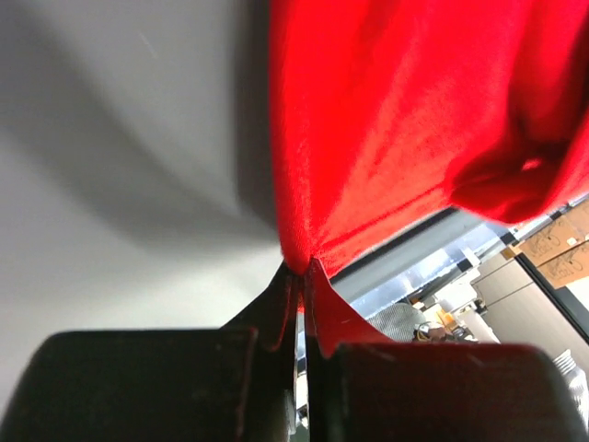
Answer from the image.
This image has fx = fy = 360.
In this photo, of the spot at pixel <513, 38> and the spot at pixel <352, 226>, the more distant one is the spot at pixel <352, 226>.
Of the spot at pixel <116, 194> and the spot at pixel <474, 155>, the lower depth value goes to the spot at pixel <116, 194>.
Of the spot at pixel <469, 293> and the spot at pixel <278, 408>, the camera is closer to the spot at pixel <278, 408>.
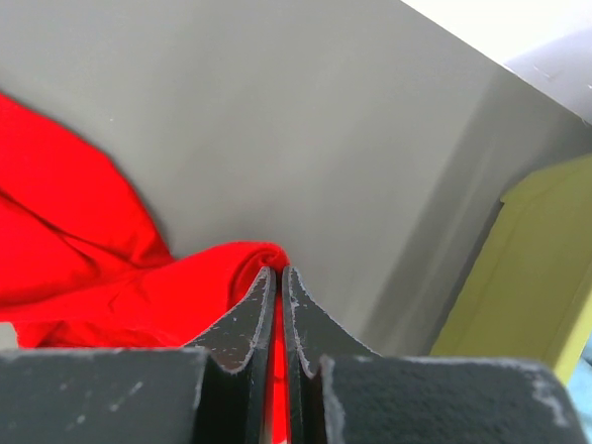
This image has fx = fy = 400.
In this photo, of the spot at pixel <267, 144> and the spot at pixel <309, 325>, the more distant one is the spot at pixel <267, 144>.
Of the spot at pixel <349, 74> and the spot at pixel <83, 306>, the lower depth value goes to the spot at pixel <83, 306>.
